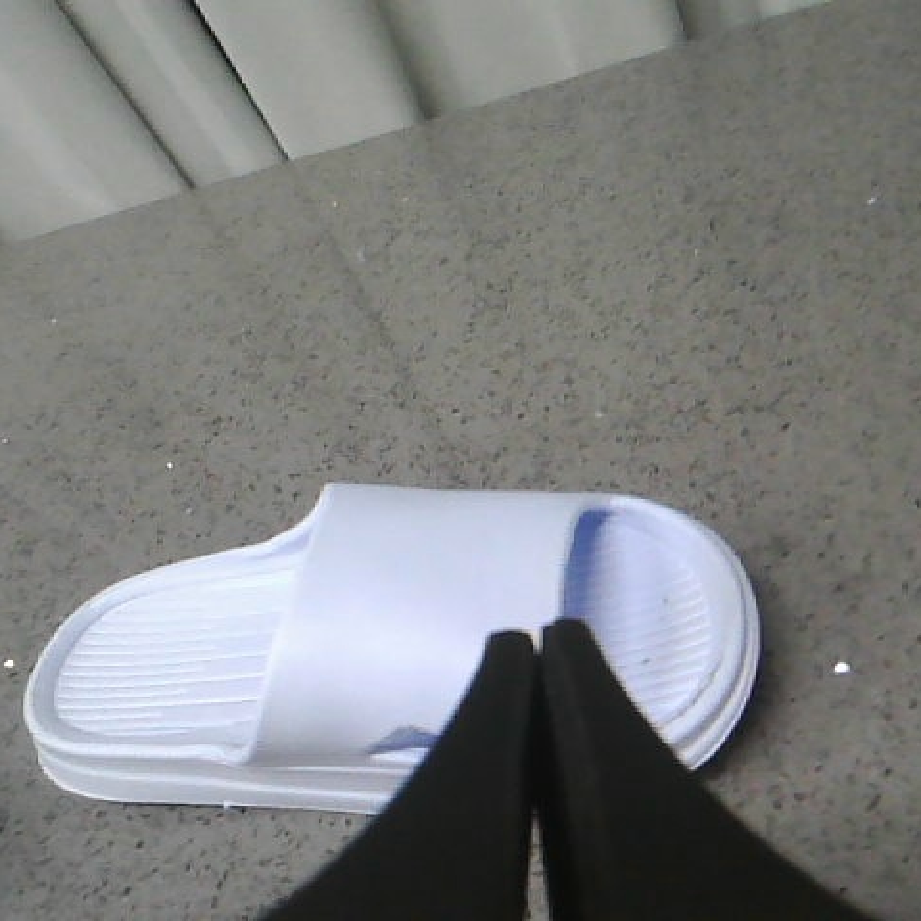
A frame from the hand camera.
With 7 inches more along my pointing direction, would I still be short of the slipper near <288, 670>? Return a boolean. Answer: False
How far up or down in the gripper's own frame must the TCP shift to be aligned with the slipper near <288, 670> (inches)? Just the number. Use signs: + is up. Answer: -2.8
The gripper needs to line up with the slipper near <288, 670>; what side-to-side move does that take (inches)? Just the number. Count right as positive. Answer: -2.6
